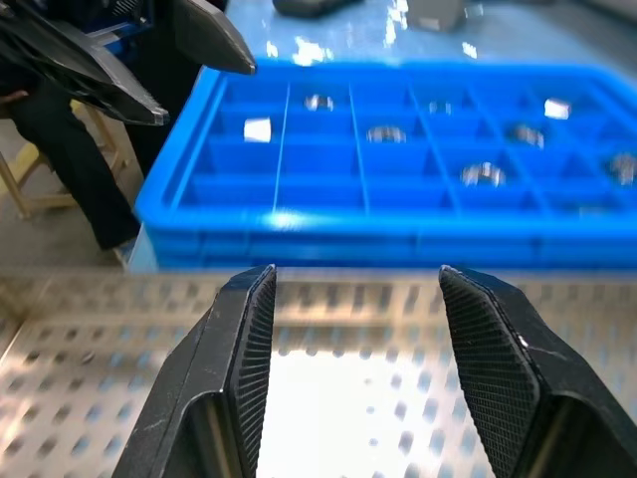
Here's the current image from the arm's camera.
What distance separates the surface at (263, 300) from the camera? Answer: 9 cm.
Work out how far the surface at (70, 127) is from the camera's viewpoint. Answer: 94 cm.
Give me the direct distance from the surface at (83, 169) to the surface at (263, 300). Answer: 110 cm.
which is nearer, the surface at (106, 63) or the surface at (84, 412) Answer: The surface at (106, 63).
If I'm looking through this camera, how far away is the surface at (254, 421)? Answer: 7 cm.
